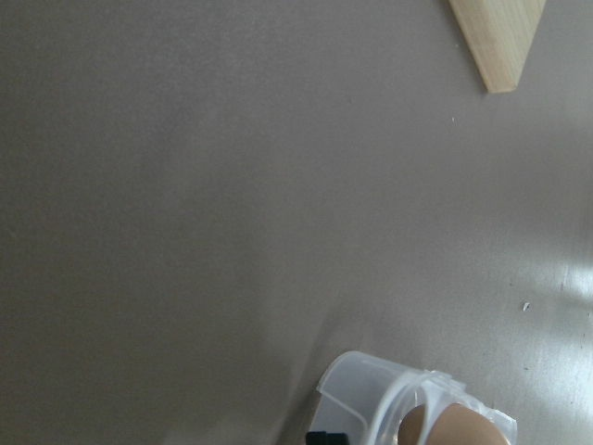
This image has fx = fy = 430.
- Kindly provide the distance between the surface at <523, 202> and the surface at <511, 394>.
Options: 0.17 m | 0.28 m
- 0.17 m
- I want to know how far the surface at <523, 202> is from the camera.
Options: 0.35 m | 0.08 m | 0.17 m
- 0.35 m
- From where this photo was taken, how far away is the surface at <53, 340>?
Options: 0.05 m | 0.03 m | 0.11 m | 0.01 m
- 0.11 m
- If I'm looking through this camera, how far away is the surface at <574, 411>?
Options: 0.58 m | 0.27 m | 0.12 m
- 0.58 m
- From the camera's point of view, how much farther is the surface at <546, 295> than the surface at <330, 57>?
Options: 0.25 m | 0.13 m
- 0.25 m
